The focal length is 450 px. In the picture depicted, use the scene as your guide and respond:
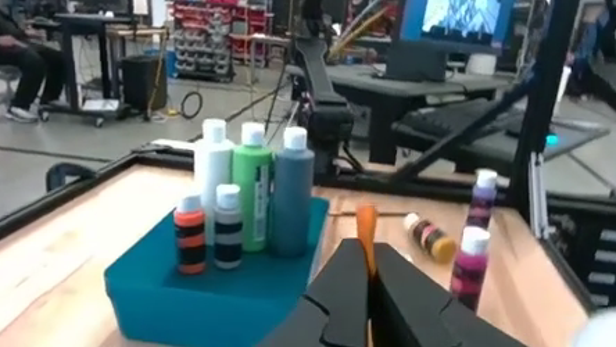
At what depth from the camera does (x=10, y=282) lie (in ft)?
1.650

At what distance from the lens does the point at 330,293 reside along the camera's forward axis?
0.250 feet

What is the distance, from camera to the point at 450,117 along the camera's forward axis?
1.053 m

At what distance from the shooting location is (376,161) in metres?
1.169

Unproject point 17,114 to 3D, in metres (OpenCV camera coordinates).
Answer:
(-2.524, -0.512, 3.970)

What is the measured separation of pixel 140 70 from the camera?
168.24 inches

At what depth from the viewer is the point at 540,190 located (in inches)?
28.52

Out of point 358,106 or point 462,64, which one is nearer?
point 358,106

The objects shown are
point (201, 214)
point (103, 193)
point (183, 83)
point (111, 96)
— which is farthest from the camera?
point (183, 83)

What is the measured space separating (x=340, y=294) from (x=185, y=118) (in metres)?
4.616

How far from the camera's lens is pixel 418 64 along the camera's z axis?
4.171ft

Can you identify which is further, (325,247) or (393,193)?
(393,193)

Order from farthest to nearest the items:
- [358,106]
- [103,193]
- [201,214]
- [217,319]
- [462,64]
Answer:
[462,64], [358,106], [103,193], [201,214], [217,319]

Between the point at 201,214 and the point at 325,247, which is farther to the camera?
the point at 325,247

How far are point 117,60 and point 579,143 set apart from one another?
412.5cm

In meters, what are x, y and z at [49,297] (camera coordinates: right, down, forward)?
(-0.273, 0.132, 0.479)

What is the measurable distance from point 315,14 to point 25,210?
660mm

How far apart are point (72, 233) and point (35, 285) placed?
0.410 ft

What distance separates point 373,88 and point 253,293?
76.1 centimetres

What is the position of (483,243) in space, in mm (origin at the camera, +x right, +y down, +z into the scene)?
(181, 72, 454)

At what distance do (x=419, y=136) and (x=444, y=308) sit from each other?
0.999 meters

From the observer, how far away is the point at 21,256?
555 mm

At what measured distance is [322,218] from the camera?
0.602m
